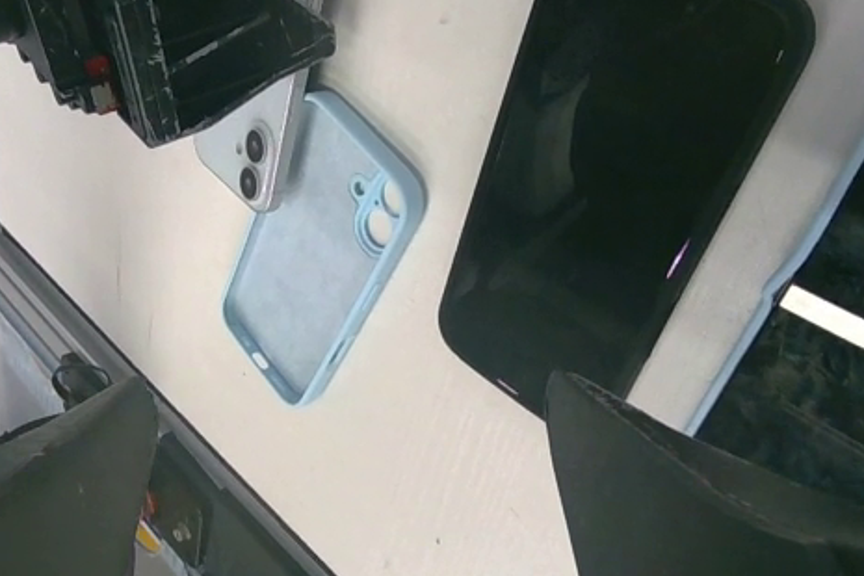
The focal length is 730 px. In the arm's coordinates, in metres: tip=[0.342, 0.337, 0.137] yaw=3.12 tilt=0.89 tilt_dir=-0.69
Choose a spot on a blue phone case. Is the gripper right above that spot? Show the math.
Blue phone case: at (320, 257)
Spot straight below the gripper: (609, 262)
Offset right in the picture ~ -0.142 m
Offset up in the picture ~ -0.032 m
Picture right, in the arm's axes = (cos(yaw), sin(yaw)) = (cos(3.12), sin(3.12)) = (-1.000, 0.022)
Picture up, in the arm's axes = (-sin(yaw), cos(yaw)) = (-0.022, -1.000)
Move = offset right * picture right + offset up * picture up = -0.142 * (-1.000, 0.022) + (-0.032) * (-0.022, -1.000) = (0.143, 0.029) m
Target = tip + move = (0.342, 0.337) + (0.143, 0.029) = (0.485, 0.366) m
Length of the move = sqrt(0.143**2 + 0.029**2) = 0.146 m
Lined up (within 0.02 m)? 0.146 >= 0.02, so no
